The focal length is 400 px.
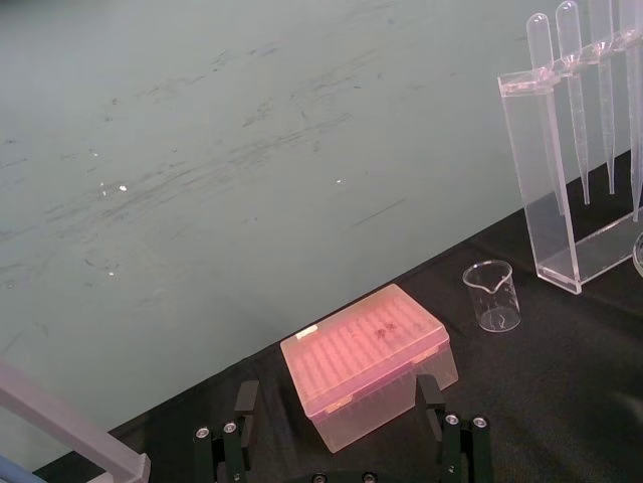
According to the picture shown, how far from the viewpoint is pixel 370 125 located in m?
0.666

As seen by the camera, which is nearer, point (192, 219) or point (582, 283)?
point (582, 283)

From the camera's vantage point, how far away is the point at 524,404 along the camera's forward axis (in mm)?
272

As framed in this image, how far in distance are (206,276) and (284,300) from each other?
5.70 inches

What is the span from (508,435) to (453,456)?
6.00 inches

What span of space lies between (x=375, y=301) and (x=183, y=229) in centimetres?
38.3

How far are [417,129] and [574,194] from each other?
11.82 inches

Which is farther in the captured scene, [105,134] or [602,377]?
[105,134]

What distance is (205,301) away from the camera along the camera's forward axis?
673mm

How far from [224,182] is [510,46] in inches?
21.77

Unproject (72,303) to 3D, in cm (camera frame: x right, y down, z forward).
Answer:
(-39.0, 9.5, 61.1)

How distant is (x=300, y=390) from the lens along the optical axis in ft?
0.983

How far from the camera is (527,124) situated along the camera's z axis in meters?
0.313

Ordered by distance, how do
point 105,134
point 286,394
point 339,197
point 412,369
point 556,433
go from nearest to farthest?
point 556,433
point 412,369
point 286,394
point 105,134
point 339,197

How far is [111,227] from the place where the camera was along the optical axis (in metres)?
0.593

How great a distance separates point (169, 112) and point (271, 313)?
1.215 feet

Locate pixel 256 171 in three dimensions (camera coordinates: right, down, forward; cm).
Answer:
(-10.8, -11.1, 63.2)

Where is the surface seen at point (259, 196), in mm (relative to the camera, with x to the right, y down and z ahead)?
(-105, -73, 646)

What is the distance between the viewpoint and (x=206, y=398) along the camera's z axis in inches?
17.57

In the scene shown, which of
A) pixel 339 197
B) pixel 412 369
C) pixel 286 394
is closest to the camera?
pixel 412 369

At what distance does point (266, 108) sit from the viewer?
0.608 metres

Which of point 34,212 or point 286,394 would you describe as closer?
point 286,394

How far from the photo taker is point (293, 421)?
0.352 meters
